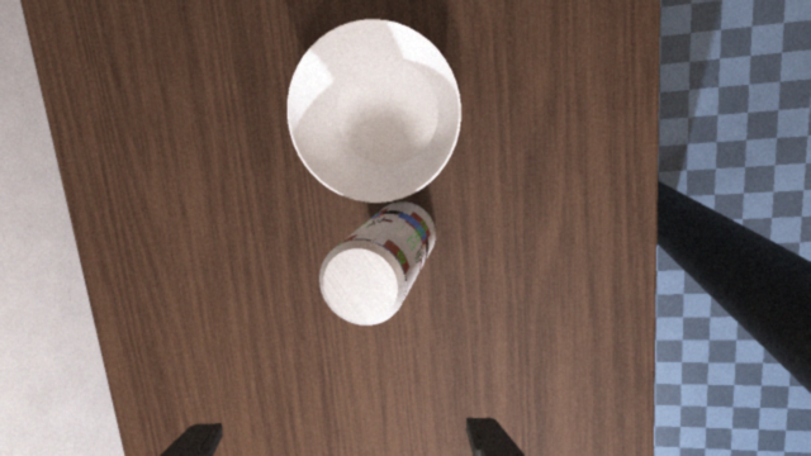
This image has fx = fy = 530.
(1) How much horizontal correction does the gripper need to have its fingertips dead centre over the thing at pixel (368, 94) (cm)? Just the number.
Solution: 10
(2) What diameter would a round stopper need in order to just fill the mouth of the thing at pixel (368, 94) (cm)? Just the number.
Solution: 12
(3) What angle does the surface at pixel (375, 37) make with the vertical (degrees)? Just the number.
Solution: 26
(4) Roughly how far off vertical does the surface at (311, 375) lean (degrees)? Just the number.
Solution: 90
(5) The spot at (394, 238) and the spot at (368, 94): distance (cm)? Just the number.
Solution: 14
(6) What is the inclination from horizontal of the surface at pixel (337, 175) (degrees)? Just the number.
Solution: 68
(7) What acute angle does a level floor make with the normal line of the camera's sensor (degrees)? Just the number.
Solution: 73
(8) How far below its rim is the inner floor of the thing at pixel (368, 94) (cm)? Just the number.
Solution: 5
